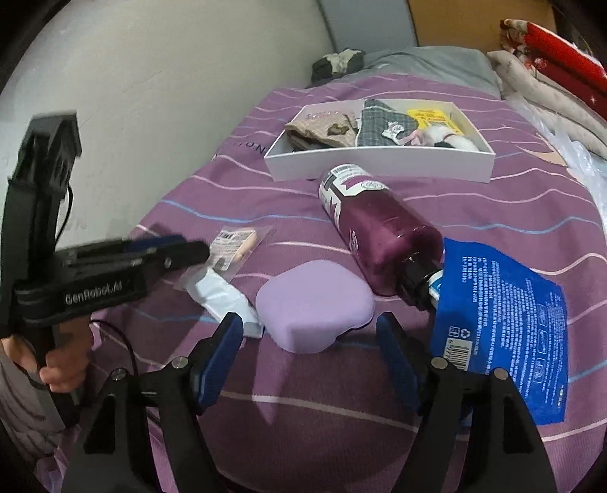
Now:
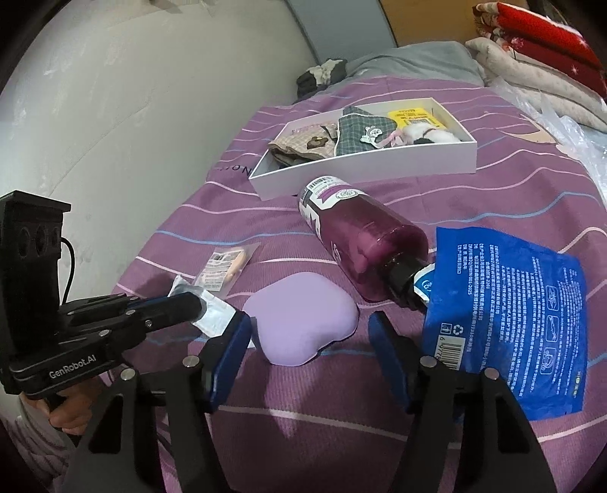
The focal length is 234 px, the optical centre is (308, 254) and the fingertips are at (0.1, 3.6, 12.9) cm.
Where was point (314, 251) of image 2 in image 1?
[329, 238]
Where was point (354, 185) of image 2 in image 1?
[375, 178]
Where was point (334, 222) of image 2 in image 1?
[355, 211]
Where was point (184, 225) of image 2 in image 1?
[191, 197]
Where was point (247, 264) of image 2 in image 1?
[258, 245]
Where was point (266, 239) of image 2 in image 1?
[279, 221]
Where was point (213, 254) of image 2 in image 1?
[221, 232]
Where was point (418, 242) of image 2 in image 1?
[434, 244]
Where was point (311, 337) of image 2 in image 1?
[327, 325]
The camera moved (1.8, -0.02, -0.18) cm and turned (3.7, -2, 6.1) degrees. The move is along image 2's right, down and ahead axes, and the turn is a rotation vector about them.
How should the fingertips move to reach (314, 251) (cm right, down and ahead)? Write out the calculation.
Same point in image 1: (329, 238)
Lens distortion: small
With the camera's turn undone = (329, 238) rotated by (-3.7, 2, -6.1) degrees = (336, 251)
Shift in x = 336 - 314 = 22 px
Pixels from centre = 336 - 308 = 28 px
Depth = (focal length · move right - pixels from centre · move ahead) / shift = (234 · 1.8 - 28 · (-0.18)) / 22 = (421.2 - (-5.04)) / 22 = 426.24 / 22 = 19.4 cm
Right of the camera = (x - centre x) · depth / focal length = (314 - 308) · 19.4 / 234 = 0.5 cm
Down from the camera = (y - centre y) · depth / focal length = (251 - 254) · 19.4 / 234 = -0.2 cm
From the fingertips = (right, down, depth) - fingertips = (0.5, -0.2, 19.4) - (0.1, 3.6, 12.9) = (0.4, -3.8, 6.5) cm
Between the fingers? no
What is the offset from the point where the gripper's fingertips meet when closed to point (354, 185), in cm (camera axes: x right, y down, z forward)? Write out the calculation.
Same point in image 1: (375, 178)
Lens distortion: too large to triangulate
Depth ≈ 24.2 cm
Right of the camera ≈ 4.9 cm
Down from the camera ≈ -7.5 cm
From the fingertips = (right, down, depth) - fingertips = (4.9, -7.5, 24.2) - (0.1, 3.6, 12.9) = (4.8, -11.1, 11.3) cm
Between the fingers? no
